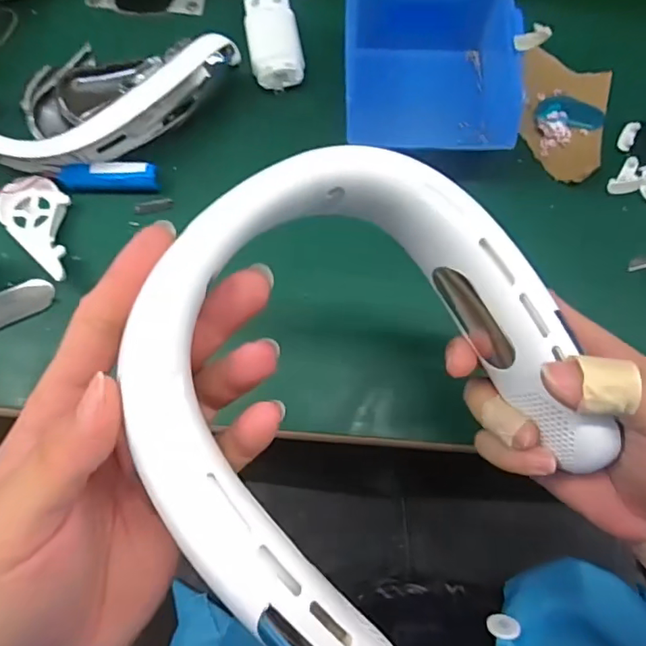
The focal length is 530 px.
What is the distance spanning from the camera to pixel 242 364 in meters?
0.189

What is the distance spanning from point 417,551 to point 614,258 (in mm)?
278

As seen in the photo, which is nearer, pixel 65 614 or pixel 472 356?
pixel 65 614

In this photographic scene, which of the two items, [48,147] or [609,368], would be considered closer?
[609,368]

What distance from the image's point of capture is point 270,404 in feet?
0.615

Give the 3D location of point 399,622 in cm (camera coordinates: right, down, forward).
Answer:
(5.2, 20.2, 34.3)

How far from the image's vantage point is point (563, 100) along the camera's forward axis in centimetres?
41.1

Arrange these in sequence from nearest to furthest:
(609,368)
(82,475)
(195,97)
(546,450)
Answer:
(82,475)
(609,368)
(546,450)
(195,97)

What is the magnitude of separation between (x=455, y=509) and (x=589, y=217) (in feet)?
0.839

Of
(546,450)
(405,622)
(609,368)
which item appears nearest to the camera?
(609,368)

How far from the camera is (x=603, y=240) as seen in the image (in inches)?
15.01

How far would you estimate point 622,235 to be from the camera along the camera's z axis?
37.7 cm

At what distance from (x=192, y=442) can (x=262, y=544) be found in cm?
4.2

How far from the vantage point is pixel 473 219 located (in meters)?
0.233

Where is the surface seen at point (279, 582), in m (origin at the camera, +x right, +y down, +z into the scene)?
(-0.014, 0.088, 0.174)

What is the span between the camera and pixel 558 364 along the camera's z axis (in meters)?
0.224

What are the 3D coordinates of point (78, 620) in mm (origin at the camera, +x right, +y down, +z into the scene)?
(-87, 107, 187)

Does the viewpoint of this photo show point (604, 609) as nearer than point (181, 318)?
No

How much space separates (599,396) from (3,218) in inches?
15.31

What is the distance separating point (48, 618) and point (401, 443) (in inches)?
8.25

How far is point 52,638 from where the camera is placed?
18.4 cm

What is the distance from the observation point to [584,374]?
220 millimetres

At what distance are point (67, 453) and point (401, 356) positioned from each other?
0.234 metres
